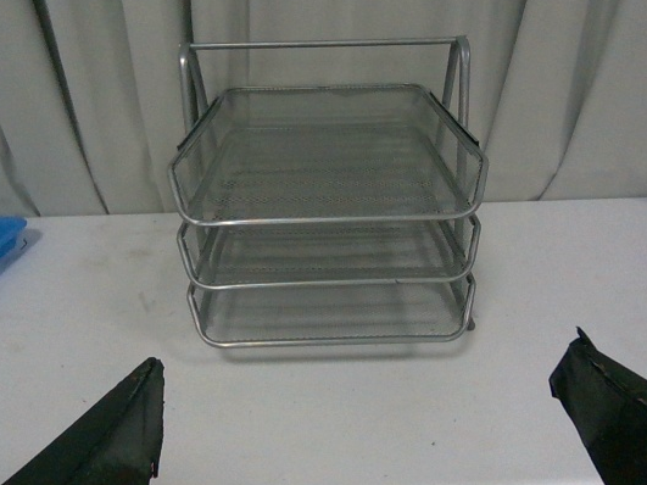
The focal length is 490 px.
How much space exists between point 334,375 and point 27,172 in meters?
0.53

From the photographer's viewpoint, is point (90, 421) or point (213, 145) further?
point (213, 145)

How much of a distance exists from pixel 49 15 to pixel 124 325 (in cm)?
38.1

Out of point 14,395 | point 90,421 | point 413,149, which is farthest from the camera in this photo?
point 413,149

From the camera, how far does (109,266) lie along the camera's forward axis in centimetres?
61.8

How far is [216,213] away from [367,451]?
0.25 metres

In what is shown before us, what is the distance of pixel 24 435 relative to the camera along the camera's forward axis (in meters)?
0.40

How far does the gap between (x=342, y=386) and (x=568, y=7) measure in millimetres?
518

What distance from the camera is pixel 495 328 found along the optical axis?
51.2cm

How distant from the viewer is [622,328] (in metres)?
0.51

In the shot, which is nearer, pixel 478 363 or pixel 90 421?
pixel 90 421

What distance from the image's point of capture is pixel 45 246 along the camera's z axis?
663mm

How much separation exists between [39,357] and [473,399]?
0.42 meters

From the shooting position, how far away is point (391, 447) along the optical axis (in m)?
0.39

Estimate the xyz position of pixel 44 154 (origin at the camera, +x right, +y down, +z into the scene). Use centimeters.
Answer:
(-38.7, -12.3, 65.6)

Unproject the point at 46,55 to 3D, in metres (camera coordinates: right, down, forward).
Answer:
(-0.348, -0.236, 0.596)

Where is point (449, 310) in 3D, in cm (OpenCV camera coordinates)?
(13.7, 7.4, 53.5)

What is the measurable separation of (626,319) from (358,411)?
1.042 ft

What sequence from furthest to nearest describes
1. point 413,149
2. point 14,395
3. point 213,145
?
point 413,149
point 213,145
point 14,395

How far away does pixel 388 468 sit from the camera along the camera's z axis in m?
0.37

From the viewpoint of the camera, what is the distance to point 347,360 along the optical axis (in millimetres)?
473

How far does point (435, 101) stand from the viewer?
565 mm
